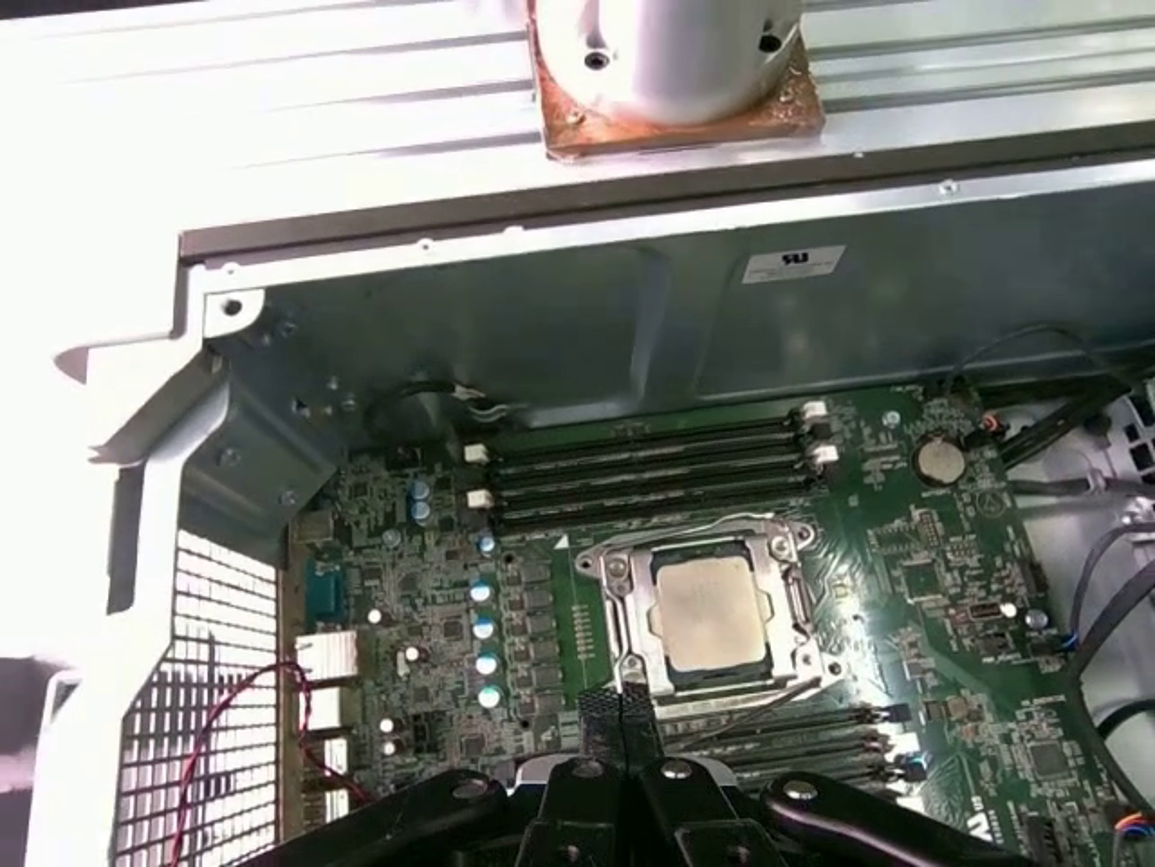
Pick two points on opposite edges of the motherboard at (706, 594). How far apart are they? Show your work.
Physical span ≈ 31.3 cm
Edges: (292, 551), (1059, 632)
Apparent span = √((1059 - 292)² + (632 - 551)²) = 771 px
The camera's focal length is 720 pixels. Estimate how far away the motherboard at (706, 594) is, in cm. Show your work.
Distance from the camera = focal length · physical span / apparent span = 720 · 31.3 / 771 = 29.2 cm
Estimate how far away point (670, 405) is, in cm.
32.2
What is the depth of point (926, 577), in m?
0.300
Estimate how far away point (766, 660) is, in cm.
28.4
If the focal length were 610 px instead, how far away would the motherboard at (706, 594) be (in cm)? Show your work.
Distance from the camera = focal length · physical span / apparent span = 610 · 31.3 / 771 = 24.8 cm
